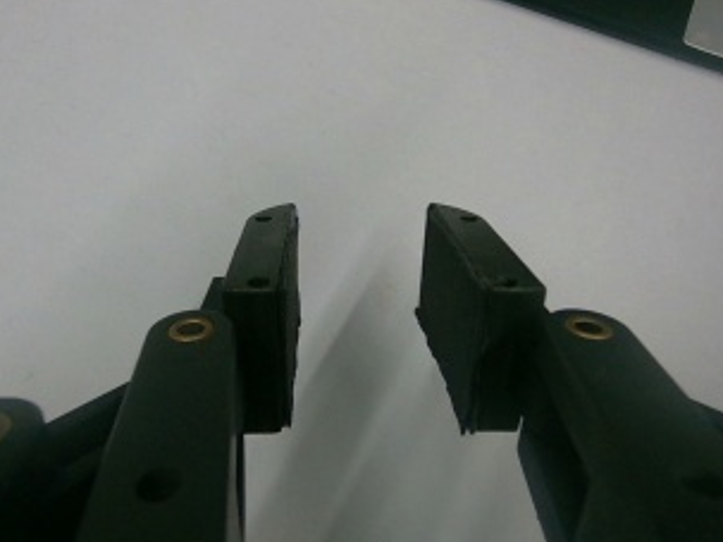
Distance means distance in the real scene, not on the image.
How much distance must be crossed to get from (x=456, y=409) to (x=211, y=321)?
45 millimetres

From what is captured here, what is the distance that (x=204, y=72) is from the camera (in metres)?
0.161

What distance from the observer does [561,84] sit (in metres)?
0.168

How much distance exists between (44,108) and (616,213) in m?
0.171

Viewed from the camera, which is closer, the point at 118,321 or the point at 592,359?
the point at 592,359

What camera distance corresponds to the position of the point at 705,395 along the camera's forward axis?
0.130m

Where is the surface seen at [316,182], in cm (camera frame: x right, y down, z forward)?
(-1.3, -2.5, 14.7)

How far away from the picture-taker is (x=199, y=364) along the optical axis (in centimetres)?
6.8

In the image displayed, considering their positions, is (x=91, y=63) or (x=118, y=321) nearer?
(x=118, y=321)

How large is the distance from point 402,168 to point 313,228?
1.26 inches

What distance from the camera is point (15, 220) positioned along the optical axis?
135mm

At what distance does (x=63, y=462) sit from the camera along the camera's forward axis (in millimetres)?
63

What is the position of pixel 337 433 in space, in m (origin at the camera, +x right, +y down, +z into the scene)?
(-0.006, 0.037, 0.119)

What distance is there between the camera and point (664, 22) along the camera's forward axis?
0.179m

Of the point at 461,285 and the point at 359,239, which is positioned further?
the point at 359,239

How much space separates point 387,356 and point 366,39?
0.106 metres

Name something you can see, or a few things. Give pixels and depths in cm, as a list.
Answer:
- plate (659,10): 18.1 cm

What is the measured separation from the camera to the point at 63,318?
0.410 feet
